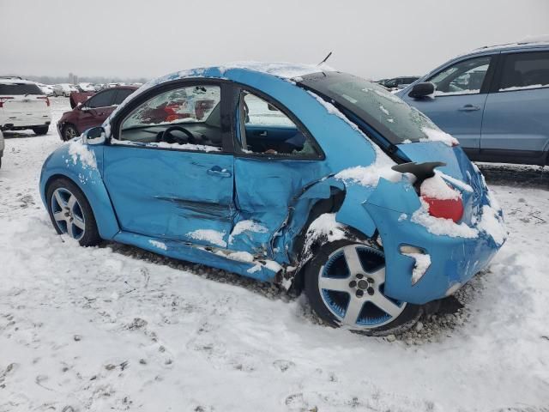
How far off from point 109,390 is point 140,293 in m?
1.01

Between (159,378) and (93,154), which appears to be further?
(93,154)

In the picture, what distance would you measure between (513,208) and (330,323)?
3163 mm

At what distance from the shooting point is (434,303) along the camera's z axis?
9.12 feet

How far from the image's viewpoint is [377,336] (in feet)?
8.55

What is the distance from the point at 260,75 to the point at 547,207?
373 cm

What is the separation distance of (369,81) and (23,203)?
14.2ft

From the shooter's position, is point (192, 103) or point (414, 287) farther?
point (192, 103)

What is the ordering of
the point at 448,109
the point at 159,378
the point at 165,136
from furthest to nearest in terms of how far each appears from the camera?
the point at 448,109 > the point at 165,136 > the point at 159,378

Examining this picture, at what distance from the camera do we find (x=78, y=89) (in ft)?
139

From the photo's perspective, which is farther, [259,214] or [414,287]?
[259,214]

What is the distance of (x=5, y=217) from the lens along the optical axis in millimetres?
4617

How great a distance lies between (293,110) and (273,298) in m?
1.34

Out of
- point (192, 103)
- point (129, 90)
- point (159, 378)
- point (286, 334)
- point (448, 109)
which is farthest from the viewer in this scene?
point (129, 90)

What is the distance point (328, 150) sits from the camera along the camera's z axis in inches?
102

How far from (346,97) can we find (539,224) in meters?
2.68

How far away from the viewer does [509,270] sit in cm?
314

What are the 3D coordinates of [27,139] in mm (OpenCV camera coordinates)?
(-6993, -1885, 11844)

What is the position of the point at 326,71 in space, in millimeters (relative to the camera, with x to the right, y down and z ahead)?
(411, -1064, 3311)

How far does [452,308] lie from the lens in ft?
9.34

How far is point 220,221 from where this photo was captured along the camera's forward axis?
304 centimetres

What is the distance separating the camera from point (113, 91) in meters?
10.5

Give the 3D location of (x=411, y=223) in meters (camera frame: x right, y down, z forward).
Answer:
(0.74, 0.09, 2.24)
